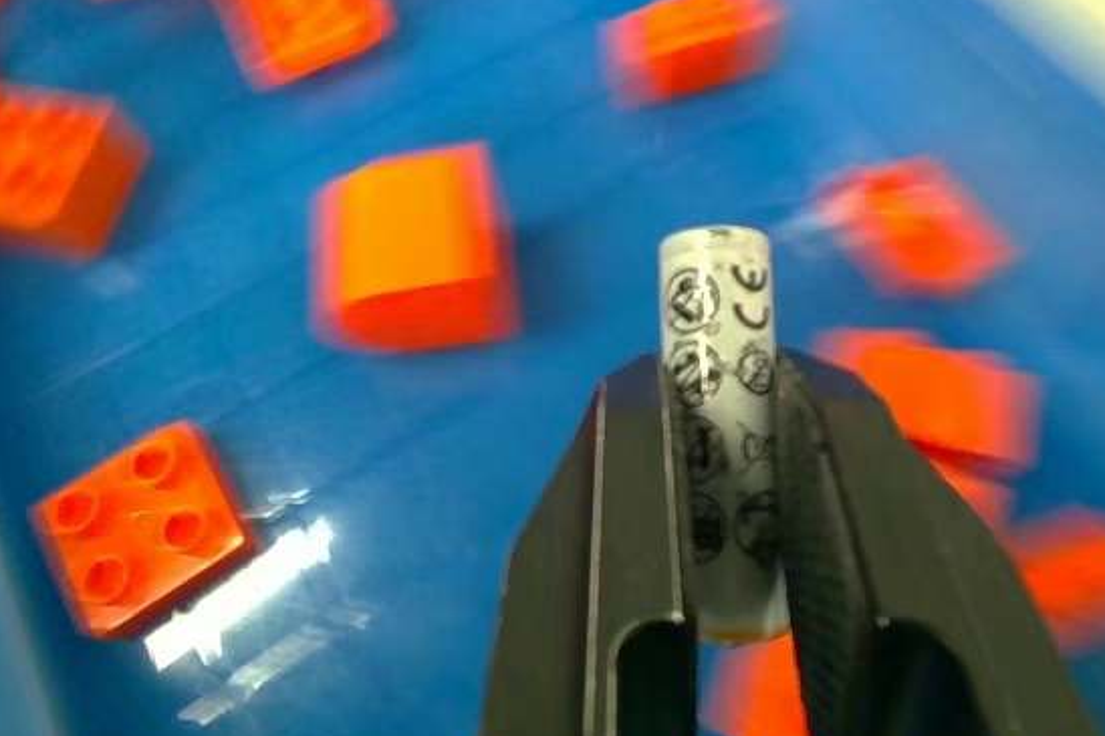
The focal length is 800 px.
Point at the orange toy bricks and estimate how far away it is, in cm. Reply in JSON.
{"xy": [412, 242], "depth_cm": 16.2}
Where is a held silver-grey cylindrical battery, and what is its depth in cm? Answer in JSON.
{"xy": [718, 432], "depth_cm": 8.8}
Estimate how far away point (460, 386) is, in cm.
17.5
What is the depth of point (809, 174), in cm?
19.4
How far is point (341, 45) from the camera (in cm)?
21.6
